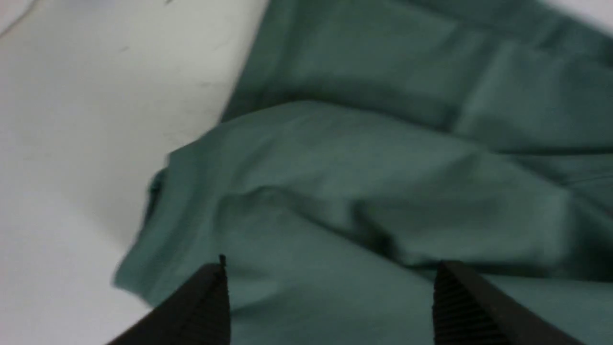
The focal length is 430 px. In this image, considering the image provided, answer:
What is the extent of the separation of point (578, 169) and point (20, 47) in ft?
1.459

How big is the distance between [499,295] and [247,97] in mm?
237

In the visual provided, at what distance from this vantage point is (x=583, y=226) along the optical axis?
23.3 centimetres

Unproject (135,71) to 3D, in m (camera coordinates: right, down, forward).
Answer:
(-0.140, -0.085, 0.340)

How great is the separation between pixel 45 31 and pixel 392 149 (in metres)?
0.324

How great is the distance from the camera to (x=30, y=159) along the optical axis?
373mm

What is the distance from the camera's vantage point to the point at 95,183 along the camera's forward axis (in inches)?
13.66

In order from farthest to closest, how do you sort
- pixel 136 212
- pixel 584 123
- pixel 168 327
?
pixel 136 212 → pixel 584 123 → pixel 168 327

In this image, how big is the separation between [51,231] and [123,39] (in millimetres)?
167

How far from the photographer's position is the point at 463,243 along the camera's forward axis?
24.8 cm

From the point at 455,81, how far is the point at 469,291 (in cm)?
18.4

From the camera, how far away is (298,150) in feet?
0.847

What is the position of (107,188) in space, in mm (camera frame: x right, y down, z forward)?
(-163, 6, 343)

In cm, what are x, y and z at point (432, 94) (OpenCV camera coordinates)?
(6.9, -5.1, 25.8)

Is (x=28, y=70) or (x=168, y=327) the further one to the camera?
(x=28, y=70)

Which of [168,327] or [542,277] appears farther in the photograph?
[542,277]

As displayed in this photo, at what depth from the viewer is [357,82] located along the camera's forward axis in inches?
10.77

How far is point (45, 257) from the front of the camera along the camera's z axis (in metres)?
0.358

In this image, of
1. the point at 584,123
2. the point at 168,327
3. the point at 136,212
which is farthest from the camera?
the point at 136,212

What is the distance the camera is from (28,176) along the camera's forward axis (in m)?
0.372

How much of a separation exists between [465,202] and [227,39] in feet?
0.649

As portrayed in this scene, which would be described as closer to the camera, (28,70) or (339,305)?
(339,305)

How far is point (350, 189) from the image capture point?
257 millimetres
